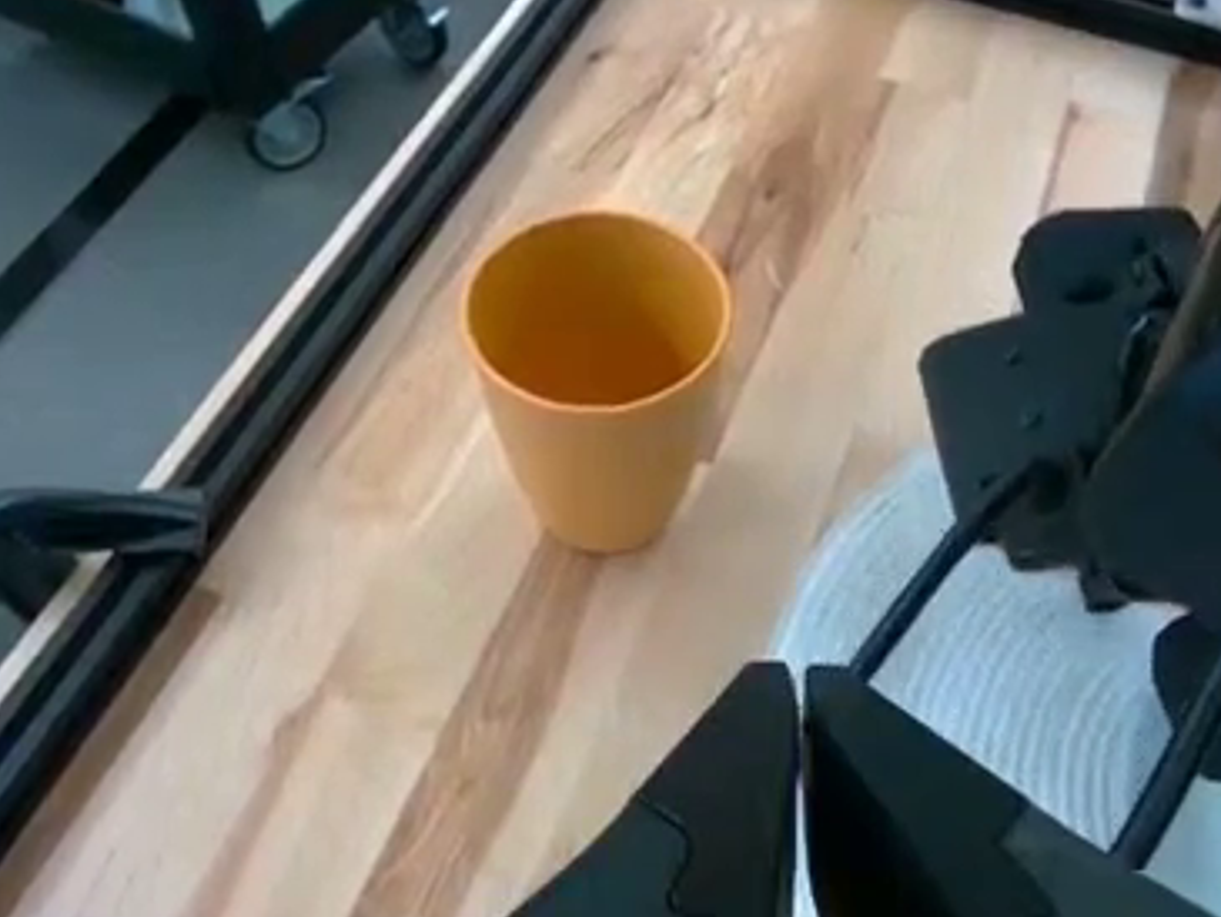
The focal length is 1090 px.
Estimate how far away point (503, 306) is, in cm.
33.2
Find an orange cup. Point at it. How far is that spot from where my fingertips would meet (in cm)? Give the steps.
Where the fingertips would meet: pixel (799, 708), depth ≈ 11.0 cm
Orange cup: pixel (593, 373), depth ≈ 37.1 cm
Ahead = object depth - fingertip depth = 37.1 - 11.0 = 26.1 cm
Right of the fingertips ≈ -4.6 cm
Down from the fingertips ≈ -6.9 cm
Total distance = sqrt(ahead^2 + right^2 + down^2) = sqrt(26.1^2 + (-4.6)^2 + (-6.9)^2) = 27.4 cm
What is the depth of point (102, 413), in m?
1.35
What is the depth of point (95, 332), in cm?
141.4
